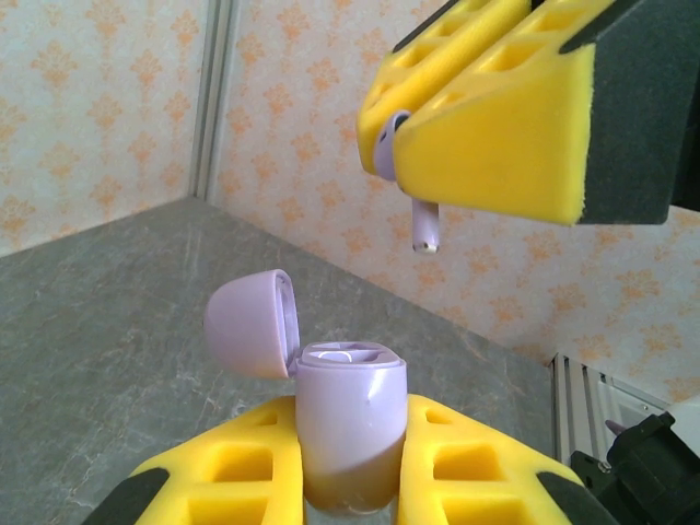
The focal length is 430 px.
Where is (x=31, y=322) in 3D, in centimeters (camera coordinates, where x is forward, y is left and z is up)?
(46.2, 34.0, -6.4)

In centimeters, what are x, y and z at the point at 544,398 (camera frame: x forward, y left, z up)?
(59.4, -27.7, -18.8)

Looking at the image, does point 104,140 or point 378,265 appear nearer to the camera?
point 104,140

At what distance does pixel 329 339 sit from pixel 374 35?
45.5 cm

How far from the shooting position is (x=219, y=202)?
0.87 m

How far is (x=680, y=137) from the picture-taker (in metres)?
0.09

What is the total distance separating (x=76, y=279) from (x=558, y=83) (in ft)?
1.97

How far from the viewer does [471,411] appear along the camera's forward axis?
533 millimetres

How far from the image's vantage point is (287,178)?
0.79 m

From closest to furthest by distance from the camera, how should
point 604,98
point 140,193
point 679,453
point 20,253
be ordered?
point 604,98
point 679,453
point 20,253
point 140,193

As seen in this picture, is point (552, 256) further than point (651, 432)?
Yes

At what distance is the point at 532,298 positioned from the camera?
0.69m

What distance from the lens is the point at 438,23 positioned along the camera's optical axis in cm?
11.9

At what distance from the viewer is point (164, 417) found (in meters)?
0.41

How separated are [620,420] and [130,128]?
84.5cm

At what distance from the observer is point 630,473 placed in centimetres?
37.0

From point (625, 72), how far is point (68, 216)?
2.369 feet

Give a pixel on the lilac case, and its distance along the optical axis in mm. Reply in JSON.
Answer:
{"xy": [350, 416], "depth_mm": 68}
